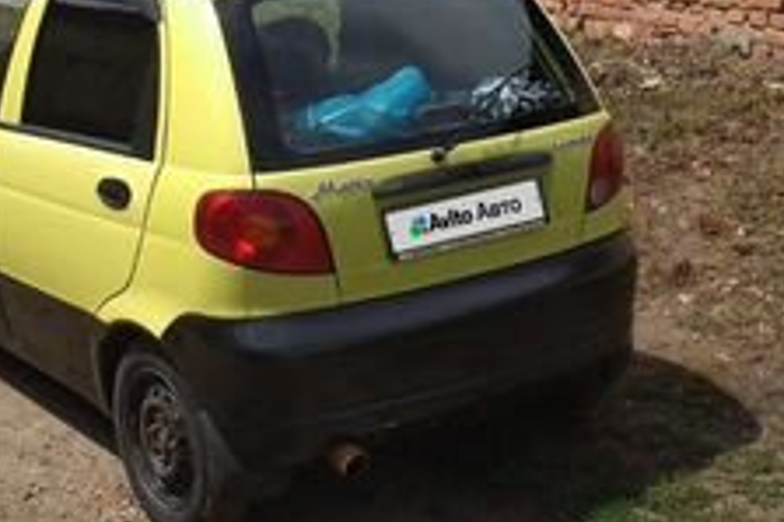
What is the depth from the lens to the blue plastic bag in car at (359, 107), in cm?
370.3
